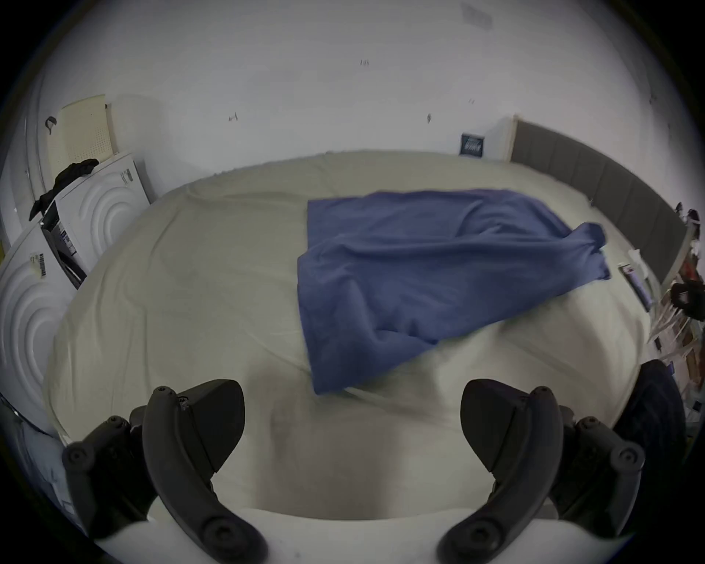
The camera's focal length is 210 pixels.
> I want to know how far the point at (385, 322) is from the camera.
Roughly 0.186 m from the viewpoint.
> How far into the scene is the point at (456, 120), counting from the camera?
Around 0.834 m.
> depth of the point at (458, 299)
About 0.196 m from the camera.
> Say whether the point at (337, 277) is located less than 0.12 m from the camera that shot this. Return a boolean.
false
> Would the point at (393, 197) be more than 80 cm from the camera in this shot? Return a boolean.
false
